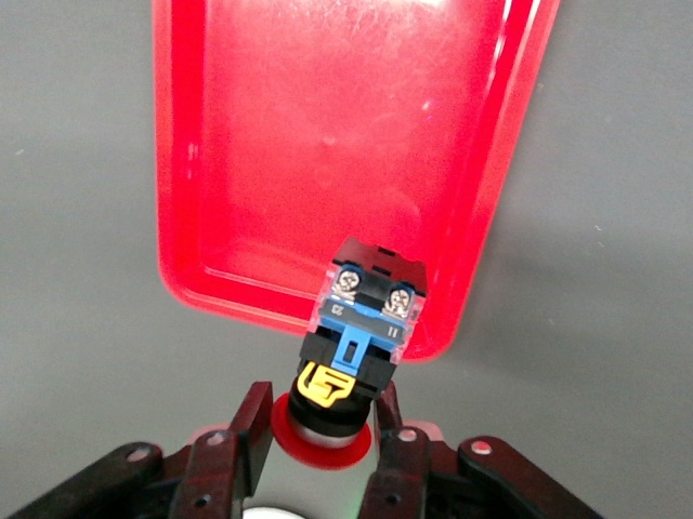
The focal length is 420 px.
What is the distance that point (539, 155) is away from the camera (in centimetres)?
30.6

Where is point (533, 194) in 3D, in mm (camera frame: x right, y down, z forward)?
(139, -53, 317)

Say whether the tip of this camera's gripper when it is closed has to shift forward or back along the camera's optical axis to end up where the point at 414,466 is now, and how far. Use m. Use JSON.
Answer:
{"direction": "back", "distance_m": 0.064}

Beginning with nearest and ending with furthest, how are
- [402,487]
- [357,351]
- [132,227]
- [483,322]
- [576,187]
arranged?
1. [402,487]
2. [357,351]
3. [576,187]
4. [483,322]
5. [132,227]

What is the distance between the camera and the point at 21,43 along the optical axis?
0.349m

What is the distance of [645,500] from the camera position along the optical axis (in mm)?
397

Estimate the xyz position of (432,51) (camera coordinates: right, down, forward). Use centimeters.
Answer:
(5.8, -15.0, 29.4)

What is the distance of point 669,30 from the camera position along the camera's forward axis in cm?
26.5

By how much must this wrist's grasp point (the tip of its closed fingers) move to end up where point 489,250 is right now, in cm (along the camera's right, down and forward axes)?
(12.3, -7.3, 17.4)

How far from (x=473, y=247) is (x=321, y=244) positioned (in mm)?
128

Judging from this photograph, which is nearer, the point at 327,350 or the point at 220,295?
the point at 327,350

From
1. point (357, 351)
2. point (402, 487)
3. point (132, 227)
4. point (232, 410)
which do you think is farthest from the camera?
point (232, 410)

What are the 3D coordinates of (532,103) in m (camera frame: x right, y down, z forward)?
(0.129, -0.114, 0.294)

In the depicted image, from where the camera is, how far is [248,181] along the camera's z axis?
14.03 inches

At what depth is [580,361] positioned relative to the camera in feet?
1.178

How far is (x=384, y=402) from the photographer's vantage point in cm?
14.0

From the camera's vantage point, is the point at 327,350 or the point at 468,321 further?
the point at 468,321

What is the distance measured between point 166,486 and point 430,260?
0.276 metres

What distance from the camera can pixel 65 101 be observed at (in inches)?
14.20

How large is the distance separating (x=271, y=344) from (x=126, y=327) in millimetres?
163

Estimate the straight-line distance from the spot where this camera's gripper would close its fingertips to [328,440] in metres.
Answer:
0.032

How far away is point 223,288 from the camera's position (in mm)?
387

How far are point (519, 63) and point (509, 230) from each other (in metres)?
0.122

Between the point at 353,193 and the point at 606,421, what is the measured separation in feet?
1.002

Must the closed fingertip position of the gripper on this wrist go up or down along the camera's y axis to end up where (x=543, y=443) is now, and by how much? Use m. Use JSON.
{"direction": "down", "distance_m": 0.109}

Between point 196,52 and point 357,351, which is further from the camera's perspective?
point 196,52

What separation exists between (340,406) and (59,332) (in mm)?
465
